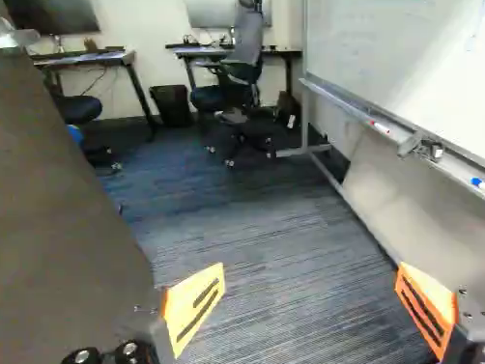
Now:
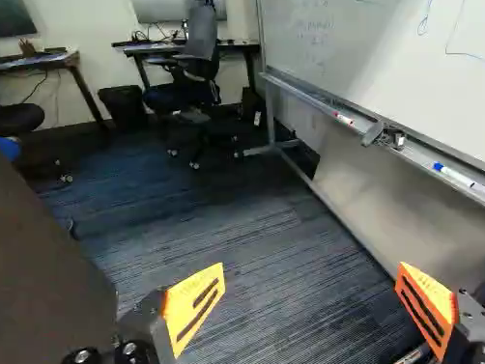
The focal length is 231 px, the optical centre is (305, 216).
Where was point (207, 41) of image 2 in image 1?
[253, 47]
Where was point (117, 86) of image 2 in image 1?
[166, 85]
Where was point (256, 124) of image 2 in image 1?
[290, 127]
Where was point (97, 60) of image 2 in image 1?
[151, 59]
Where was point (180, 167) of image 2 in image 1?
[217, 163]
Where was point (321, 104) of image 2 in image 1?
[358, 112]
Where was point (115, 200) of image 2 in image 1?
[158, 189]
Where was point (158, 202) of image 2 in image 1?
[196, 194]
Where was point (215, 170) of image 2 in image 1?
[249, 169]
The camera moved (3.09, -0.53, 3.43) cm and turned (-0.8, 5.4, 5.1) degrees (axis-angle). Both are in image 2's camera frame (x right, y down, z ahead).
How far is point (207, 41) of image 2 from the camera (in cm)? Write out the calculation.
Same point in image 1: (253, 47)
Lens distortion: small
With the camera's turn undone = (253, 47) rotated by (0.8, -5.4, -5.1) degrees = (213, 43)
Shift in x = 213 - 207 = 6 px, too small to triangulate
Depth ≈ 162.9 cm
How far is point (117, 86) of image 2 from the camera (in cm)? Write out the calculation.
Same point in image 1: (166, 85)
Lens distortion: small
With the camera's turn undone = (166, 85) rotated by (0.8, -5.4, -5.1) degrees = (121, 87)
Shift in x = 121 - 117 = 4 px, too small to triangulate
Depth ≈ 240.0 cm
